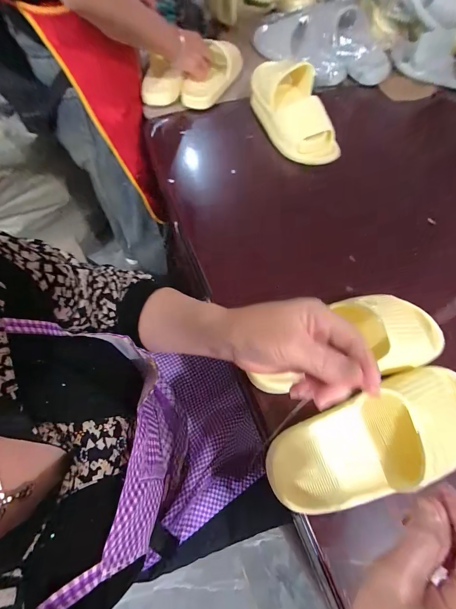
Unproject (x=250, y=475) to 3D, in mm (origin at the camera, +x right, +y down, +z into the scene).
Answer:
(44, 333, 535)

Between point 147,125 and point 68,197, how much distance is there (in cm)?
52.5

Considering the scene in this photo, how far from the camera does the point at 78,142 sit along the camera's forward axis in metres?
0.59

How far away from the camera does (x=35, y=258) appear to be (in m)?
0.24

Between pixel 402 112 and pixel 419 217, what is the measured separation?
1.114ft

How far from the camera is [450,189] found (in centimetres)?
82.7

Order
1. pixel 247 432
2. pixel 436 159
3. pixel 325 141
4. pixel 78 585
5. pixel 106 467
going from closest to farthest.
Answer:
1. pixel 78 585
2. pixel 106 467
3. pixel 325 141
4. pixel 247 432
5. pixel 436 159

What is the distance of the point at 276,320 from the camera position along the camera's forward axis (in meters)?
0.21

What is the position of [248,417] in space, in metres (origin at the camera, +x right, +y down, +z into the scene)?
(0.045, 0.247, 0.599)

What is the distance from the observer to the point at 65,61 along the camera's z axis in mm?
493

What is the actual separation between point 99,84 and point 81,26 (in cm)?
10.8

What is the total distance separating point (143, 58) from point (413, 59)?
0.68 metres

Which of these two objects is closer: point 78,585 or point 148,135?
point 78,585

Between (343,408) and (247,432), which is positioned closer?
(343,408)

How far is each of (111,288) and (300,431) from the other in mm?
272

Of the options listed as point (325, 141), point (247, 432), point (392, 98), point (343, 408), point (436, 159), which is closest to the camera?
point (343, 408)

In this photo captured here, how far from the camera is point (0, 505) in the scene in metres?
0.15

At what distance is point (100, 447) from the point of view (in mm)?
233

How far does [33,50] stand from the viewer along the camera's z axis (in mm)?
499

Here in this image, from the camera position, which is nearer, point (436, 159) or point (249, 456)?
point (249, 456)

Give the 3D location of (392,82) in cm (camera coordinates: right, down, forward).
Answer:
(39.1, -52.9, 65.3)

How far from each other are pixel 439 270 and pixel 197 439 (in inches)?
38.52

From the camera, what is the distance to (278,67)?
0.56 meters
